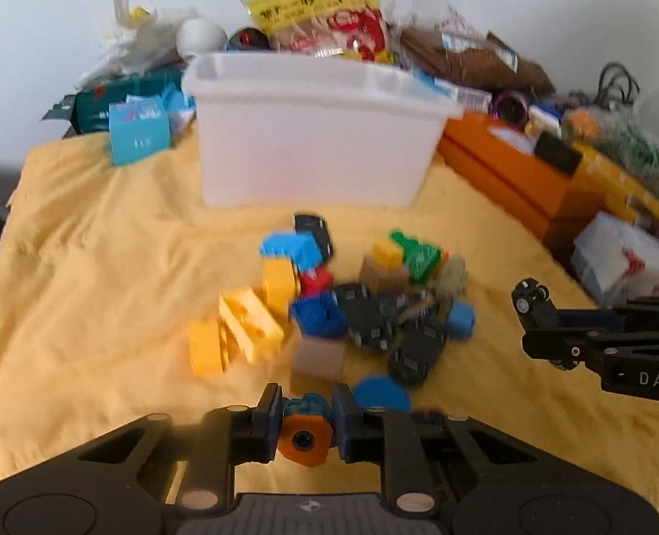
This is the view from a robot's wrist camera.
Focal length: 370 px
Find the distance between pixel (x=210, y=76) and the camera. Tell me briefly.
The depth is 39.1 cm.
Where in the image can you see the white bin?
(x=317, y=144)
distance camera pixel (x=233, y=330)
Tell me briefly.
23.7 cm or so.
For this image, determine the depth of the yellow cloth @ (x=86, y=305). Tell me briefly.
It's roughly 23.8 cm from the lens.
What is the distance between the blue disc @ (x=380, y=393) and pixel (x=411, y=11), measured point to point? Tell me briefly.
The distance is about 77.6 cm.
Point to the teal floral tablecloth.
No teal floral tablecloth in view, so I can't say.
